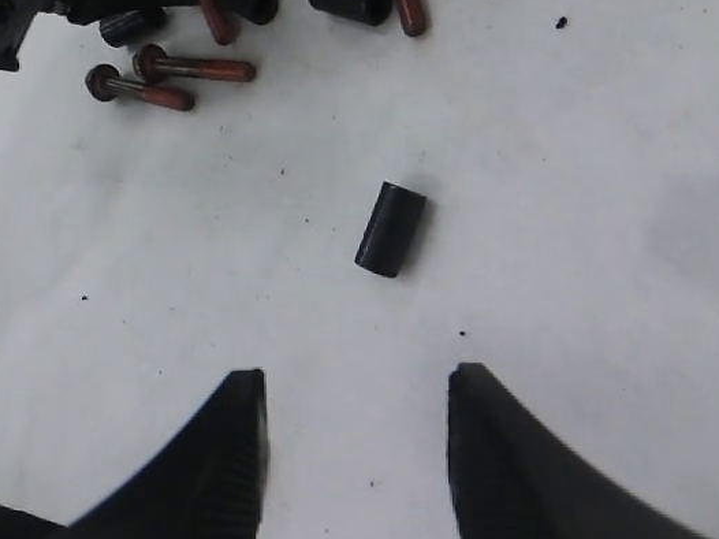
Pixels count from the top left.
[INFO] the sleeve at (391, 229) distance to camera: 0.254 meters
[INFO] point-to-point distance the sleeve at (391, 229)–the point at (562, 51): 0.089 meters
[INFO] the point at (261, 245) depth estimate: 0.309 meters
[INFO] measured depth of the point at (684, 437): 0.211 meters
